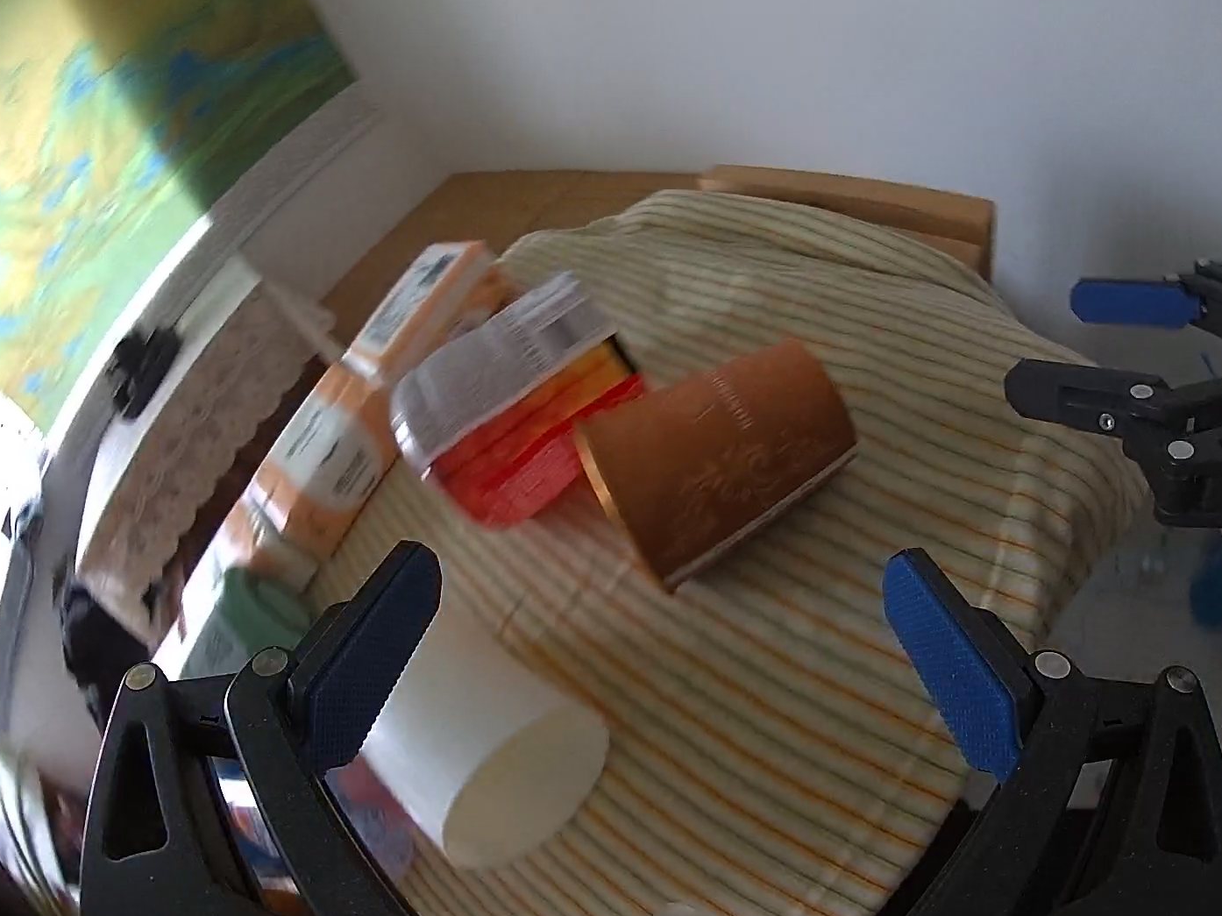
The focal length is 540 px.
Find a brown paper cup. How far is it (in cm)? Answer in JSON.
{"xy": [696, 464], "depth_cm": 16.6}
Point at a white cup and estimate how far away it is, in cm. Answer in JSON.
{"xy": [482, 749], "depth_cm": 11.8}
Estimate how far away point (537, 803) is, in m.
0.134
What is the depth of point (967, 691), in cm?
6.6
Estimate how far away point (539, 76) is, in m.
1.050
